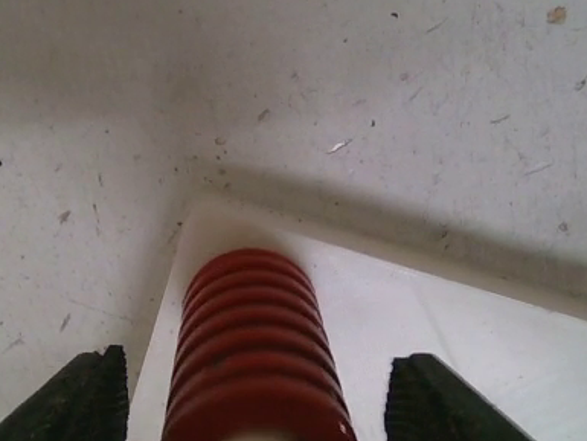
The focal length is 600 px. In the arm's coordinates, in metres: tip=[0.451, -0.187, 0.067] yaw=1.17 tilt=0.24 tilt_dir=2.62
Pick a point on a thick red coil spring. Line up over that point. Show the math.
Thick red coil spring: pixel (255, 365)
Spot straight below the gripper: (264, 387)
Offset right in the image ≈ -0.001 m
Offset up in the image ≈ 0.008 m
Image right, in the arm's axes = (cos(yaw), sin(yaw)) = (cos(1.17), sin(1.17)) = (0.390, 0.921)
Image up, in the arm's axes = (-sin(yaw), cos(yaw)) = (-0.921, 0.390)
Move = offset right × image right + offset up × image up = -0.001 × (0.390, 0.921) + 0.008 × (-0.921, 0.390) = (-0.008, 0.002) m
New position = tip + move = (0.451, -0.187) + (-0.008, 0.002) = (0.443, -0.185) m
Length of the move = √((-0.008)² + 0.002²) = 0.008 m
Lined up before moving (within 0.02 m)? 0.008 < 0.02, so yes
